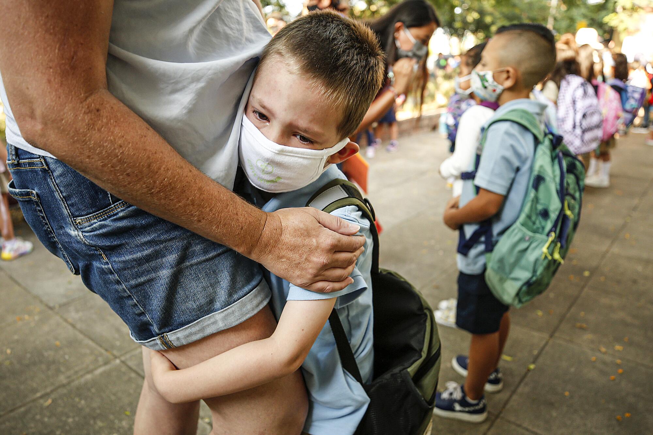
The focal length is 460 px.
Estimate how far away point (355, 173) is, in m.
2.582
